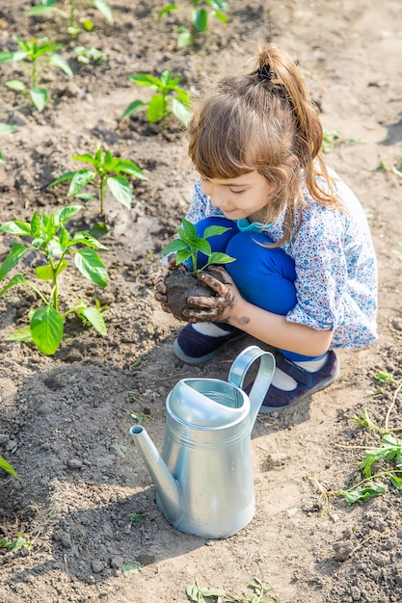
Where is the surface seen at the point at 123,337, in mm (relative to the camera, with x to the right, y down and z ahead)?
(-290, 136, 2799)

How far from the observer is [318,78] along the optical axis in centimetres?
423

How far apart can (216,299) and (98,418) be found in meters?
0.57

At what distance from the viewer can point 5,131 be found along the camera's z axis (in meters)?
3.31

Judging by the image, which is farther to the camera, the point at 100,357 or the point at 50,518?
the point at 100,357

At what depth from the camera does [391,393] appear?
101 inches

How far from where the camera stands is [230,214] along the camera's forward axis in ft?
7.57

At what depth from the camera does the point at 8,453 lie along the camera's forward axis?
231 cm

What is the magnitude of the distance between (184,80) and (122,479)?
2438 mm

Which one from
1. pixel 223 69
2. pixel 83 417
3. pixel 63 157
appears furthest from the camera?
pixel 223 69

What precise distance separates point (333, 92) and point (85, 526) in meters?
2.92

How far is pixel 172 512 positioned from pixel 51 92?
258 centimetres

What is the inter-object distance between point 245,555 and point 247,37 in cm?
323

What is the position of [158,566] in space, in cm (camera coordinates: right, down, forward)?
(-11, 72, 202)

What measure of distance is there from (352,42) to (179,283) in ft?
9.50

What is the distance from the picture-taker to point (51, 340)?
2.43 m

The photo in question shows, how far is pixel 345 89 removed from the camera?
4180mm

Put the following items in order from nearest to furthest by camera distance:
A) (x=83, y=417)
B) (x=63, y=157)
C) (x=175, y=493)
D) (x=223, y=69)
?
(x=175, y=493) < (x=83, y=417) < (x=63, y=157) < (x=223, y=69)

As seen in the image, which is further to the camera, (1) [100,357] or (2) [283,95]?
(1) [100,357]

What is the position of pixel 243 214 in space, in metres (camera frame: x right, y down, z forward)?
(0.13, -0.27, 2.31)

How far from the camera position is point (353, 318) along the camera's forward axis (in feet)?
8.29

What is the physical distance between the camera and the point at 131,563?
203 cm

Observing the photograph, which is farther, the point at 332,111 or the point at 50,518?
the point at 332,111
